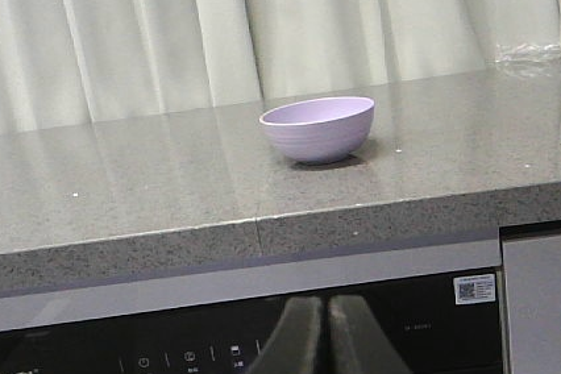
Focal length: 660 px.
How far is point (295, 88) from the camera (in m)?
1.221
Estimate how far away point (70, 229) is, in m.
0.653
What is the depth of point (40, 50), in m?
1.201
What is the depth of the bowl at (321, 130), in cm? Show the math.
Physical size ~ 11.3 cm
Edges: (268, 136), (370, 125)
Size in the image = sqrt((370 - 268)**2 + (136 - 125)**2) = 103 px
Depth = focal length * physical size / size in the image = 660 * 11.3 / 103 = 72.4 cm
